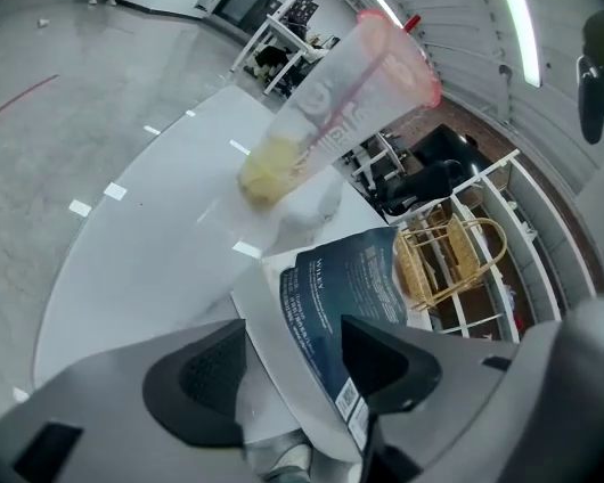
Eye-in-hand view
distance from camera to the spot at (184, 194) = 12.3cm
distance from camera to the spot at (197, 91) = 88.3cm
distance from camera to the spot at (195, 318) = 9.9cm
